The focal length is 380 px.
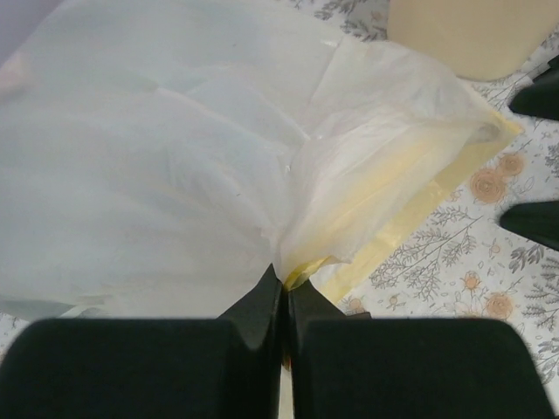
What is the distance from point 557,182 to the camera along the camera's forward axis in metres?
0.431

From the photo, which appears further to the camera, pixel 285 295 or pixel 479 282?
pixel 479 282

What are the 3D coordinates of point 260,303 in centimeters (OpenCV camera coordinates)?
(-0.5, 2.4, 9.7)

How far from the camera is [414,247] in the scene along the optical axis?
43.1cm

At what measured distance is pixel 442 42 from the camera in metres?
0.441

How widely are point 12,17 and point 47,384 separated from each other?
605 mm

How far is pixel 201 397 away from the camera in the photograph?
1.22 inches

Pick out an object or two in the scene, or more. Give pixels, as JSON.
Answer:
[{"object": "big whitish translucent bag", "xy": [138, 158]}]

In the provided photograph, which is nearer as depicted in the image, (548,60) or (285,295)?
(285,295)

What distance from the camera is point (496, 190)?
0.438 m

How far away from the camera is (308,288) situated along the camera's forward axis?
0.110 meters

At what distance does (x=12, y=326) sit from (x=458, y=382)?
56.6 centimetres

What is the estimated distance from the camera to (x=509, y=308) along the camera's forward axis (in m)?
0.399

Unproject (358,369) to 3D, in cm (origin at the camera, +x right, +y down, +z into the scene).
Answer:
(0.7, 1.4, 3.2)

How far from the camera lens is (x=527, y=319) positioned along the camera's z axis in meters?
0.394

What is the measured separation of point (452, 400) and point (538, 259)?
1.552 feet

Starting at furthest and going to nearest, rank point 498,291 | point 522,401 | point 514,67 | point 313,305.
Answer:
point 514,67
point 498,291
point 313,305
point 522,401

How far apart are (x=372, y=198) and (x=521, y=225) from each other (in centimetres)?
5.9
